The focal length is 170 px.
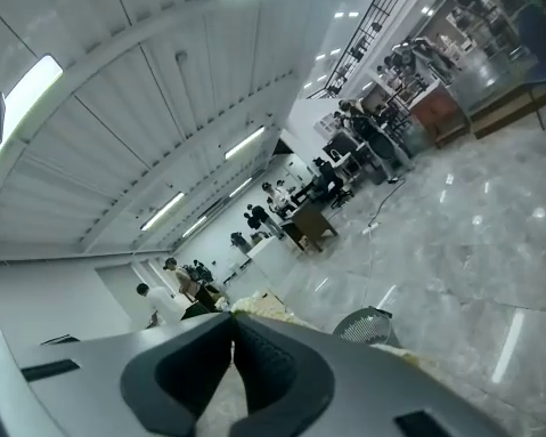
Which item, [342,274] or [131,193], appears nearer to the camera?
[342,274]

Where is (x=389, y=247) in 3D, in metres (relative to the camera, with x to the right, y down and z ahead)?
(1.185, 0.266, 1.639)

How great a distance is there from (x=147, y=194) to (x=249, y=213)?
9.532 ft

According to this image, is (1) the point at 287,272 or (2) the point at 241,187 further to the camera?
(2) the point at 241,187

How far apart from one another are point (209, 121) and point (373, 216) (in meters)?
3.054

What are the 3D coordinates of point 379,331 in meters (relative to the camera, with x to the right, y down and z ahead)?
(0.661, 0.645, 0.867)

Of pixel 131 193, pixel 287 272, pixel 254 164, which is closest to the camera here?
pixel 131 193

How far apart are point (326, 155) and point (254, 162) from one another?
85.09 inches

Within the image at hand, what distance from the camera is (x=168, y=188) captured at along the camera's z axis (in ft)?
10.881

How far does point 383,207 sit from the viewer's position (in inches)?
94.58

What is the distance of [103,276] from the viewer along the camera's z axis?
7.334 feet

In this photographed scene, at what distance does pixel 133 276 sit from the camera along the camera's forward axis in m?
3.255

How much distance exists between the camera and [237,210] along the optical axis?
5.130 meters

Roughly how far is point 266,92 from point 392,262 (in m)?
3.637

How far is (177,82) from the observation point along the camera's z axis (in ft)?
5.274

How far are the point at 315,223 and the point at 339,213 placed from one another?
1149 millimetres

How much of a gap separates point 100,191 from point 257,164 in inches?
170.16

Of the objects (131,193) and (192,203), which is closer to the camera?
(131,193)

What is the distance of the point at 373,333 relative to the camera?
886 mm

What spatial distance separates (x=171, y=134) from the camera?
87.54 inches

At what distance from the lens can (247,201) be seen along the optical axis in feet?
17.169

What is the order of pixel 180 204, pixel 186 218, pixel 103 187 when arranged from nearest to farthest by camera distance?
pixel 103 187
pixel 180 204
pixel 186 218

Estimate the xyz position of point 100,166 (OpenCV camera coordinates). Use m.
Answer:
(-2.131, -0.734, 1.491)
